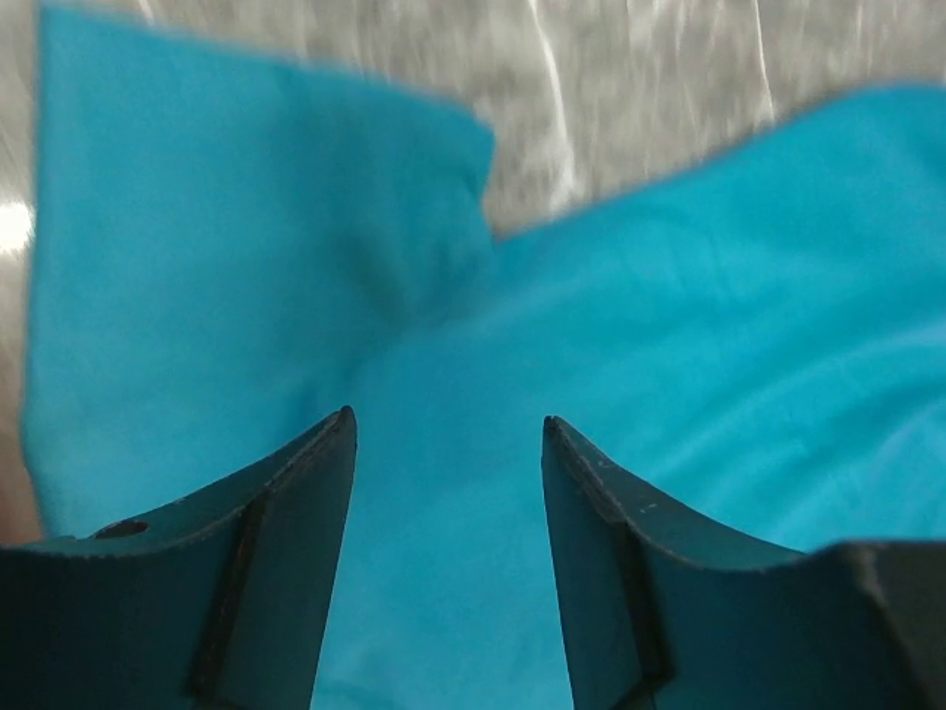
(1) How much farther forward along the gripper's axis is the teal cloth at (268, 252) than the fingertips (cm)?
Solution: 7.2
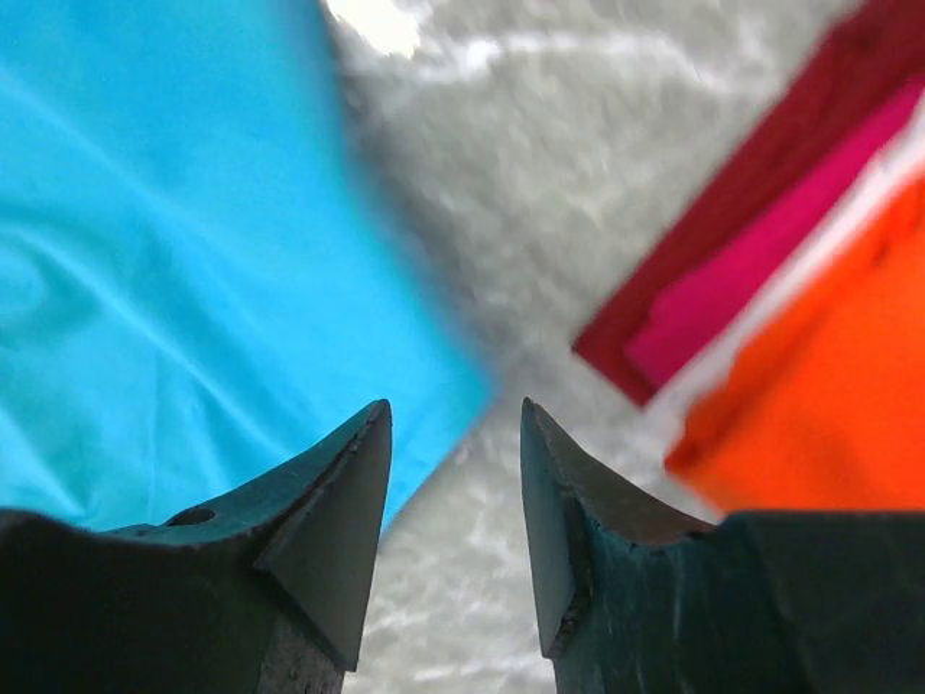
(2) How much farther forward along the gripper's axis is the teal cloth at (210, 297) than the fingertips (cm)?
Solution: 10.5
